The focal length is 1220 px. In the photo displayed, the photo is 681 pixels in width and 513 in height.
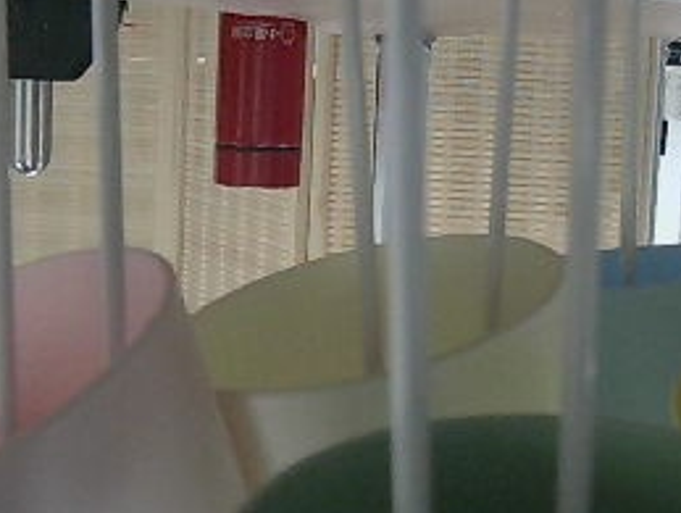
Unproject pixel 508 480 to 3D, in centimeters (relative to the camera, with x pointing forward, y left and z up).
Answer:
(16.4, -2.2, -3.0)

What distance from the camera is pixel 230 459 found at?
0.604 ft

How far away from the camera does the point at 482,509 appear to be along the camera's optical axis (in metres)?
0.164

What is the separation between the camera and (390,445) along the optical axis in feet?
0.518

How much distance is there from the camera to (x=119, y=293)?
18.6 cm

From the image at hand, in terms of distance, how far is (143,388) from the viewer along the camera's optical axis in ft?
0.521

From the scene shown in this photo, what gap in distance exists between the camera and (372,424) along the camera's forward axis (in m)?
0.193

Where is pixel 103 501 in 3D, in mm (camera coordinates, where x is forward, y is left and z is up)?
(152, 28, -29)

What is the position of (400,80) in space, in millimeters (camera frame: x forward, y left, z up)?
(103, -5, 15)

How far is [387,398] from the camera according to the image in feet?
0.631

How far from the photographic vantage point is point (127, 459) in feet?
0.510

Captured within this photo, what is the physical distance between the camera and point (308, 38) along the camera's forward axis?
0.858 m
